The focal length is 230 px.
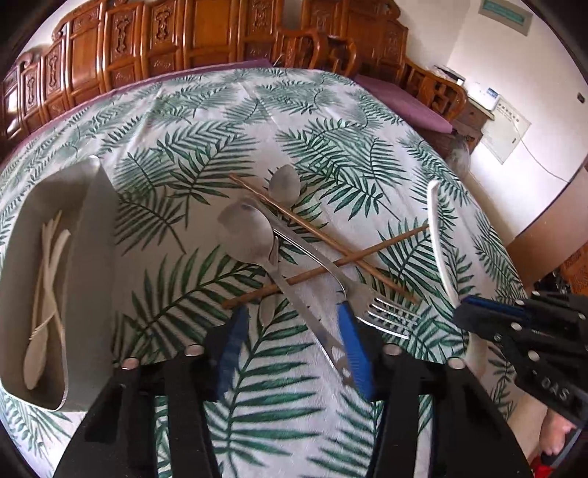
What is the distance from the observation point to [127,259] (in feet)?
0.497

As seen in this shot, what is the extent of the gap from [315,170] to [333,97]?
0.269 metres

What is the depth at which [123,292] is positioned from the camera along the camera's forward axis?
0.137 m

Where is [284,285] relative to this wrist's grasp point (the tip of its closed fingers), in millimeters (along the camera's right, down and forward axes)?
(-7, -9, 33)

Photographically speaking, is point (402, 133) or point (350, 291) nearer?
point (350, 291)

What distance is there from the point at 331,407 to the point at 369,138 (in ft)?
1.117

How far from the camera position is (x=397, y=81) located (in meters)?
1.028

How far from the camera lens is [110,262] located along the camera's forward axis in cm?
14.3

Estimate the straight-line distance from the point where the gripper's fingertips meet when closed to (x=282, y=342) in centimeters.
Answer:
3.0

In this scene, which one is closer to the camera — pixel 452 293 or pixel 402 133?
pixel 452 293

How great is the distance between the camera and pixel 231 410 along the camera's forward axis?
0.370 ft

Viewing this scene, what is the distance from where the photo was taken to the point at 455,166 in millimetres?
1225

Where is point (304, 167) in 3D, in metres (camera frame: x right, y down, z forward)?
(0.012, -0.092, 0.238)

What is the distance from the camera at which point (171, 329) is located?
13.3 centimetres

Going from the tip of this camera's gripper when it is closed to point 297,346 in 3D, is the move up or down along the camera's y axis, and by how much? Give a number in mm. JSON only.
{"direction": "down", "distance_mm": 30}

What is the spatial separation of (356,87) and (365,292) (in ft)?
1.827

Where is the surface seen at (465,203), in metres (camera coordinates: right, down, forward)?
(0.268, -0.074, 0.273)

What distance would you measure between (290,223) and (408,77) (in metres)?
1.504

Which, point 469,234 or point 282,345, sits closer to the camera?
point 282,345

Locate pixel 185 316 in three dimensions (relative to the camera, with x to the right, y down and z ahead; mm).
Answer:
(-76, 46, 140)

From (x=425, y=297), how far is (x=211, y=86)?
0.499 m

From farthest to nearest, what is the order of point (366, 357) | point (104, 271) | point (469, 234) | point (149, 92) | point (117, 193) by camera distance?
1. point (149, 92)
2. point (469, 234)
3. point (117, 193)
4. point (104, 271)
5. point (366, 357)

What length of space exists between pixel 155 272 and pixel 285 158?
17.9cm

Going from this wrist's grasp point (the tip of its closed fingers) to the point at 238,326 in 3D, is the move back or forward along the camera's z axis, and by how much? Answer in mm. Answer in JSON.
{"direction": "back", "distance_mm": 36}

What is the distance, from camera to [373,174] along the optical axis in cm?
25.4

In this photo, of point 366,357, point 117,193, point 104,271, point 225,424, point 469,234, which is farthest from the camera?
point 469,234

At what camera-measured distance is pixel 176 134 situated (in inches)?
9.65
